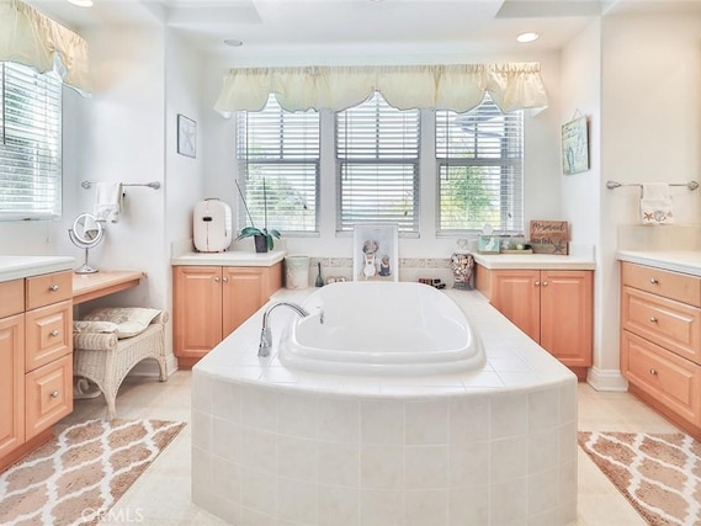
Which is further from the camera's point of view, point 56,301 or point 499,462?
point 56,301

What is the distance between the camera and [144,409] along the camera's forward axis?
2.65 meters

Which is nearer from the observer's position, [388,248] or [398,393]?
[398,393]

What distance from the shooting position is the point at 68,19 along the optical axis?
117 inches

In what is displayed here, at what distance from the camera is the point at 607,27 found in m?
2.93

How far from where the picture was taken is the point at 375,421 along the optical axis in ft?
4.84

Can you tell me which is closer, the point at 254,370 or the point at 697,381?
the point at 254,370

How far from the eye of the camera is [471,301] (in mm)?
3101

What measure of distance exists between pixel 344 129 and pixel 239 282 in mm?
1495

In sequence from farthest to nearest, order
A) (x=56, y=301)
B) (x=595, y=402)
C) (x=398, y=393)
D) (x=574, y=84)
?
(x=574, y=84) > (x=595, y=402) > (x=56, y=301) > (x=398, y=393)

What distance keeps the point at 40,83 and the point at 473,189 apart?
10.0ft

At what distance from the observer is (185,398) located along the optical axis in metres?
2.82

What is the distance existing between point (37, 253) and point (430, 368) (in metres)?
2.64

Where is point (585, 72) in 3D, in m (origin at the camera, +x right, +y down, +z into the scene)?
(1.58, -1.28, 3.12)

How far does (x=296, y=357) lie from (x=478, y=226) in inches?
94.7

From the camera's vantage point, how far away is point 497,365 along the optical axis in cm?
176

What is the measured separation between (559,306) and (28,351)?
9.87 feet

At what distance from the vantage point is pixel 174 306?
3.28 metres

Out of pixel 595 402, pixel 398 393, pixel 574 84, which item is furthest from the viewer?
pixel 574 84

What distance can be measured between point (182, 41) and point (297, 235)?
164 centimetres

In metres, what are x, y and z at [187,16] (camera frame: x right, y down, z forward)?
(-1.07, -1.62, 3.05)

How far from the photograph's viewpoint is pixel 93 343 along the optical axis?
2.47 metres

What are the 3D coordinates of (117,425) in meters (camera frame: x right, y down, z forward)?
(-1.23, 0.86, 2.45)
